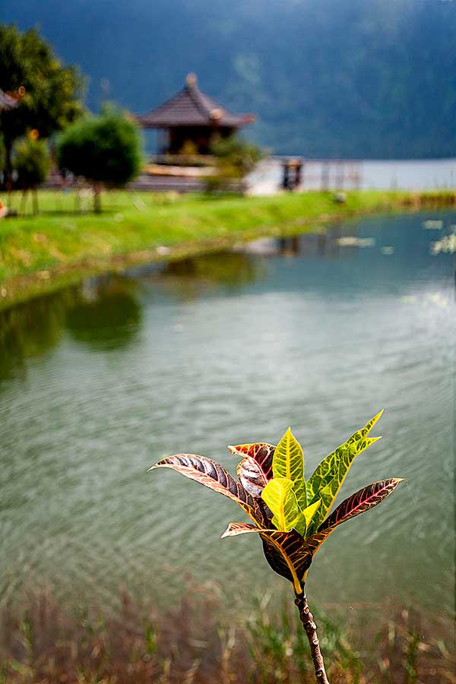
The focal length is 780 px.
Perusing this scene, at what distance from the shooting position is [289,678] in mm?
3703

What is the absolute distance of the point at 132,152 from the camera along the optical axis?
20.2 metres

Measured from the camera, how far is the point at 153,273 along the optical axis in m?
15.9

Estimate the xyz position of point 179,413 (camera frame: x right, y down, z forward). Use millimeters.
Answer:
(-443, 652, 7176)

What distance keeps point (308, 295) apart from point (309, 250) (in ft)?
20.6

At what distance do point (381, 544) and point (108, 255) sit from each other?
1310 centimetres

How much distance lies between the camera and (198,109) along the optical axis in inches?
1236

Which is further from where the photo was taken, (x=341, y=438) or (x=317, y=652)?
(x=341, y=438)

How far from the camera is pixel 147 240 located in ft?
60.8

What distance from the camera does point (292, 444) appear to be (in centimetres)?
130

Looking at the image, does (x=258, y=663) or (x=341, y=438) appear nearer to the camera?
(x=258, y=663)

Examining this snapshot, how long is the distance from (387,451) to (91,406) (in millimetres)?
3176

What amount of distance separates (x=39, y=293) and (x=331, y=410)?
813cm

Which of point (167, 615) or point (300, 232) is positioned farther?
point (300, 232)

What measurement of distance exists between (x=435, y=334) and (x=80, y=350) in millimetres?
5235

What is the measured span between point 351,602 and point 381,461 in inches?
55.0

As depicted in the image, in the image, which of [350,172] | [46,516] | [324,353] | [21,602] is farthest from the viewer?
[350,172]

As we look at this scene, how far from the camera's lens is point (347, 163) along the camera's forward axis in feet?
95.7

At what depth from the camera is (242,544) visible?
498 cm

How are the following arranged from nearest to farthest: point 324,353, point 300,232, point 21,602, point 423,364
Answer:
point 21,602, point 423,364, point 324,353, point 300,232

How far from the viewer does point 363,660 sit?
12.5 feet

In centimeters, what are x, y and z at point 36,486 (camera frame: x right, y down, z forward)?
(-146, 110, 596)

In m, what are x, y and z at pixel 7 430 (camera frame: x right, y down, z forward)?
(-2.01, 0.81, 7.13)
